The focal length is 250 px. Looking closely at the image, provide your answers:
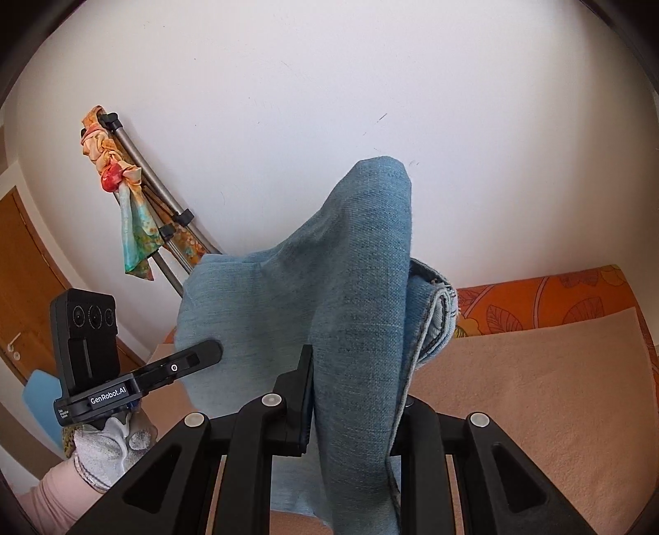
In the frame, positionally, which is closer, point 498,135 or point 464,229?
point 498,135

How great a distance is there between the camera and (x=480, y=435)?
5.5cm

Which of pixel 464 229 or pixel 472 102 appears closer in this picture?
pixel 472 102

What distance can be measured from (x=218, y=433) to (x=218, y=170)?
0.34 metres

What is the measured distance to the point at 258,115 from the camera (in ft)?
0.80

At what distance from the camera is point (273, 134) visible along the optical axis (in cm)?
25.7

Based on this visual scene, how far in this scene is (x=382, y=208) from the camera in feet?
0.27

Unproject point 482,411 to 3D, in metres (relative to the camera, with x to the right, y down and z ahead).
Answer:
(0.152, 0.128, 0.195)

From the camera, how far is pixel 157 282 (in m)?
0.60

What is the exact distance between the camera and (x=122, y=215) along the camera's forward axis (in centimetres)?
22.4

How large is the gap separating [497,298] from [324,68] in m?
0.34

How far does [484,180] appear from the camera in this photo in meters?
0.22

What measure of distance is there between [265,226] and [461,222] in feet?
0.85

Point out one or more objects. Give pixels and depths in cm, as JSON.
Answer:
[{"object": "scarf", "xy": [132, 231], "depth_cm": 23.8}, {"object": "jeans", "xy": [363, 288], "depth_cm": 7.8}]

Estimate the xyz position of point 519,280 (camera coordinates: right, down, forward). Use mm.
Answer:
(265, -2, 284)

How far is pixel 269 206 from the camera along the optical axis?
32.8 centimetres

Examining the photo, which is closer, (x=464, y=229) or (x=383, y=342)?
(x=383, y=342)

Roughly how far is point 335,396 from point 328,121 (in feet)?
0.85
